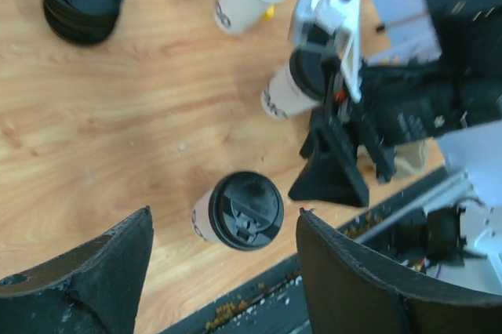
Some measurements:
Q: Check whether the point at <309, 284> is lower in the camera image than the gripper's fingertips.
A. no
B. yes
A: B. yes
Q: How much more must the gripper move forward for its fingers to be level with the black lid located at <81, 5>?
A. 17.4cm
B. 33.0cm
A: B. 33.0cm
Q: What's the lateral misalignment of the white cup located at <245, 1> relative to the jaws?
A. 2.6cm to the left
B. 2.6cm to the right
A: B. 2.6cm to the right
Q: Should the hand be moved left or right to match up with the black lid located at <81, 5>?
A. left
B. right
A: A. left
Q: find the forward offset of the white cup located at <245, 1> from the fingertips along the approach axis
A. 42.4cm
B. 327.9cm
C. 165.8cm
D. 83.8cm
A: A. 42.4cm
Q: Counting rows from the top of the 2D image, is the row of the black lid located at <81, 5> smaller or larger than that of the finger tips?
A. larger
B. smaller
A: B. smaller
